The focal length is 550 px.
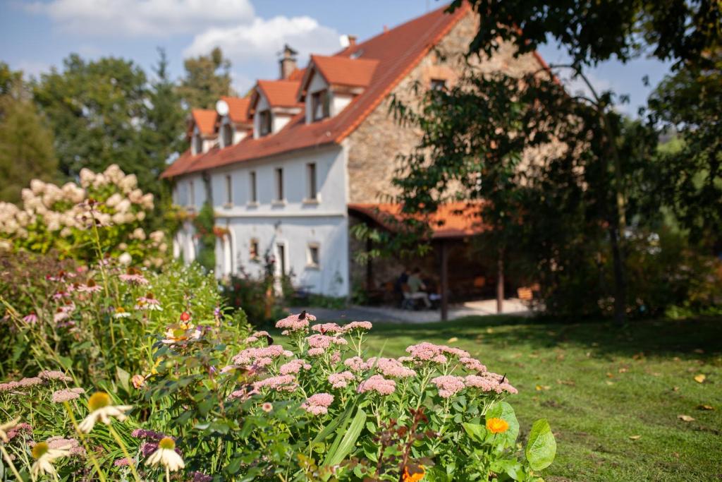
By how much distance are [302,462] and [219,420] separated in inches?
15.3

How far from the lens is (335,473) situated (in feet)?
8.14

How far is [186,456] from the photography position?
240 cm

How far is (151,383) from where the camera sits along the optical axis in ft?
9.32

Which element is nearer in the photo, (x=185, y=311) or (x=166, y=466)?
(x=166, y=466)

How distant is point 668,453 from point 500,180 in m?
5.83

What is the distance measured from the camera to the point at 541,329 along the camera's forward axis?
10.9 m

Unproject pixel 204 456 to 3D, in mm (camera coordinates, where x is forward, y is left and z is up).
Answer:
(2637, 747, -1023)

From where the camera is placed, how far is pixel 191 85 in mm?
55875

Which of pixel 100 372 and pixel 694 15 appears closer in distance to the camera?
pixel 100 372

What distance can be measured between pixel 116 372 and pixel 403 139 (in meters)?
15.6

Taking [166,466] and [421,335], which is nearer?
[166,466]

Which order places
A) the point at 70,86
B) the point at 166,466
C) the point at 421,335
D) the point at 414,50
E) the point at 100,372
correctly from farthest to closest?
the point at 70,86 > the point at 414,50 > the point at 421,335 > the point at 100,372 > the point at 166,466

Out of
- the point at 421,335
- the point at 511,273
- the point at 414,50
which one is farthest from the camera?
the point at 414,50

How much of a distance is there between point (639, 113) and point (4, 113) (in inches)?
1776

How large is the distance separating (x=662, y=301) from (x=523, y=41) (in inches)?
268

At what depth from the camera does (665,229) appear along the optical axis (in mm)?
12422

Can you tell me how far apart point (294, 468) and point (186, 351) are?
76 centimetres

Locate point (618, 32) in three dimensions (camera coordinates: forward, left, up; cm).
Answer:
(936, -434, 351)

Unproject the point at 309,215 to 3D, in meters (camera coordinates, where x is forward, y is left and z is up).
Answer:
(20.72, 1.94, 0.95)

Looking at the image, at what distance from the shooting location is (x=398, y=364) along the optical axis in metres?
2.95

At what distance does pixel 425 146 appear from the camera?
994cm

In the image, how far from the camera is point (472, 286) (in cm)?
2070
